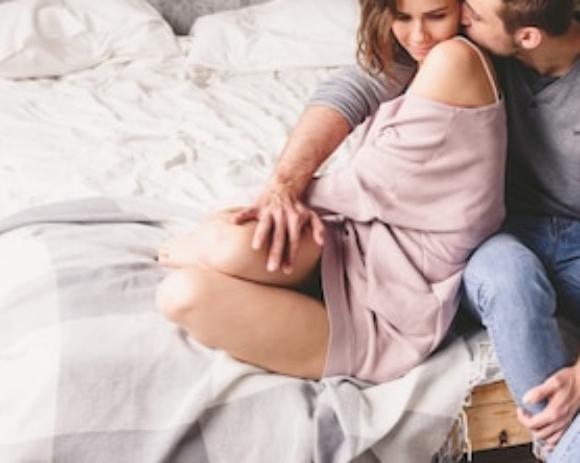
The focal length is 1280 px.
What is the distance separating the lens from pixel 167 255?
2152 millimetres

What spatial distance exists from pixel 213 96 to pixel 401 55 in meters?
1.06

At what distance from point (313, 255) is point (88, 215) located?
1.59ft

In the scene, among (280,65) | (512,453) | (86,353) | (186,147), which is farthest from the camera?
(280,65)

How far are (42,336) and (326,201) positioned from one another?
1.67 ft

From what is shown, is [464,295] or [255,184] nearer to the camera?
[464,295]

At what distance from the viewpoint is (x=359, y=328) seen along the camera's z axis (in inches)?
82.2

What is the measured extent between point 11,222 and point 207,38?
4.17 ft

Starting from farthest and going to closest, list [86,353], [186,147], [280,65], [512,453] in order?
1. [280,65]
2. [186,147]
3. [512,453]
4. [86,353]

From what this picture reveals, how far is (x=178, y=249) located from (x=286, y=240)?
20 cm

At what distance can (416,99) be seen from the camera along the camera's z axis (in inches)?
78.8

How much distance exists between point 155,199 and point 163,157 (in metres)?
0.24

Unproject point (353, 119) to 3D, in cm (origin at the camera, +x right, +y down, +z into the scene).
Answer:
(11, -20, 223)

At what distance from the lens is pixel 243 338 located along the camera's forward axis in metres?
2.02

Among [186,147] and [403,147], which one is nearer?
[403,147]

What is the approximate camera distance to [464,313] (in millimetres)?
2193

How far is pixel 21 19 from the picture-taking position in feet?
10.9

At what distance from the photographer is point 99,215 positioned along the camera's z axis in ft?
7.66

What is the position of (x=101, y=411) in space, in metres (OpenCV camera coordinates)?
(-0.29, 0.28, 1.97)

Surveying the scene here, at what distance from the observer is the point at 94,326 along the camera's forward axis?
202 centimetres

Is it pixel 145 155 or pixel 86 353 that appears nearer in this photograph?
pixel 86 353

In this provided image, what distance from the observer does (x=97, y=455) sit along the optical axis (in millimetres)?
1969

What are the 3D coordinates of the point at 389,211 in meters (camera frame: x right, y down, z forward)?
(0.16, -0.03, 2.08)
